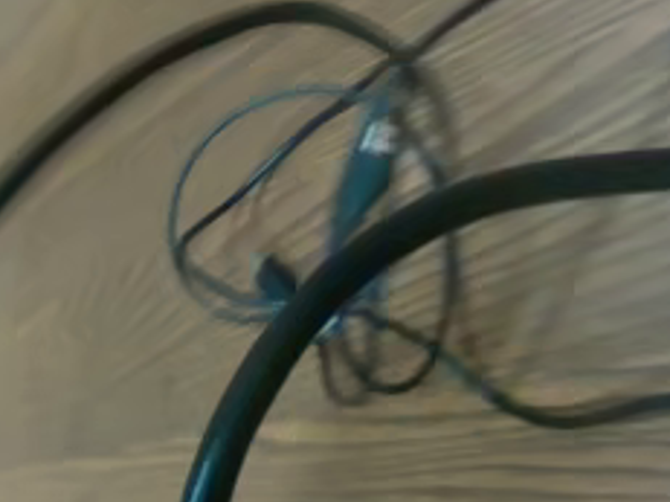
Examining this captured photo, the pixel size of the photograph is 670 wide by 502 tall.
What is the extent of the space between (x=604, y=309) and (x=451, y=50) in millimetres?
138

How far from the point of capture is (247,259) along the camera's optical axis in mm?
519

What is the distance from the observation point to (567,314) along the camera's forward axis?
36.9cm

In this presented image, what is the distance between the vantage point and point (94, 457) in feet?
2.030

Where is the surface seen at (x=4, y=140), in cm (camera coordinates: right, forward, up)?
(-29.2, 80.4, 9.8)

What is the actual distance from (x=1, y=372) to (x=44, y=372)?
0.085m

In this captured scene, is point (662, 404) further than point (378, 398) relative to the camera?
No

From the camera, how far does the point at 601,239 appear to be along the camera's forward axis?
362mm

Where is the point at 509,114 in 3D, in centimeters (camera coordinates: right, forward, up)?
(6.9, 40.1, 5.5)

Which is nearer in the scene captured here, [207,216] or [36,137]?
[207,216]

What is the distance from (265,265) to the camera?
50.7 cm

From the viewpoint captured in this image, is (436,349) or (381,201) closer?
(436,349)

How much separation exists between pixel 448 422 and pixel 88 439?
1.044ft

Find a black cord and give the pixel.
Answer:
(274, 369)

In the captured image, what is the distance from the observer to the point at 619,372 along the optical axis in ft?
1.149

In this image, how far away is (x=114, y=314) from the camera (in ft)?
2.037

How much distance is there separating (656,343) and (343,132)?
7.55 inches

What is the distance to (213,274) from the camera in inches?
21.33
